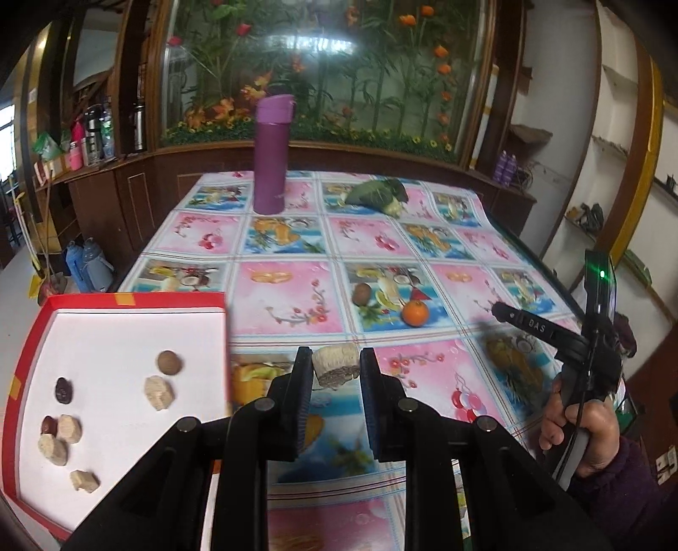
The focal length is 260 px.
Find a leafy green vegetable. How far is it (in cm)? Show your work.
Pixel: (376, 194)
Opposite edges: (353, 186), (408, 201)
Size in the image = sqrt((408 - 353)**2 + (201 - 186)**2) = 57 px
Real size ~ 12.3 cm
Depth = focal length * real size / size in the image = 260 * 12.3 / 57 = 56.1 cm
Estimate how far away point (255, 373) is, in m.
0.226
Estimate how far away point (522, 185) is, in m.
1.355
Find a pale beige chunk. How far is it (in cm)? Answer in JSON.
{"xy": [336, 365], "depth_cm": 11.7}
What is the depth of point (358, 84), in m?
1.071
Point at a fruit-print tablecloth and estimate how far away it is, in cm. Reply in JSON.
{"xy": [288, 296], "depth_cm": 31.2}
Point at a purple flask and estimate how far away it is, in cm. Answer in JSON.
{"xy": [271, 154], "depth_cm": 39.7}
